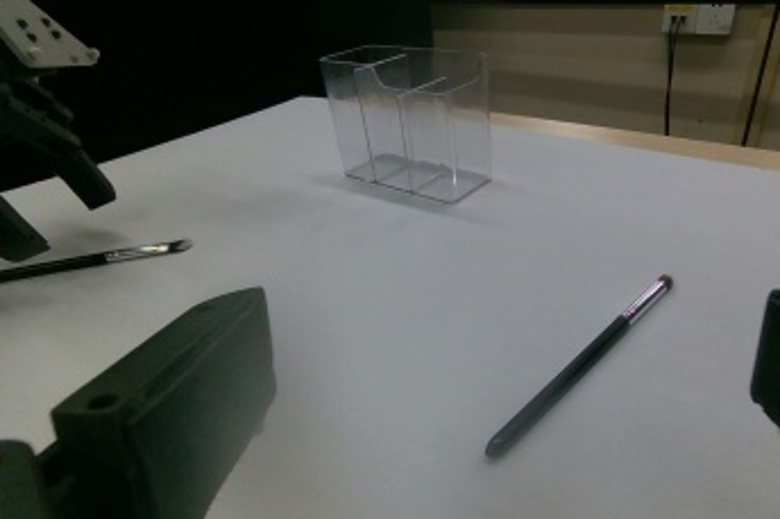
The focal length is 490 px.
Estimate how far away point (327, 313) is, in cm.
27.9
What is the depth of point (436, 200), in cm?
38.7
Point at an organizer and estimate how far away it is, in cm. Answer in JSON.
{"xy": [404, 91], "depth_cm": 34.8}
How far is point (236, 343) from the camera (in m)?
0.07
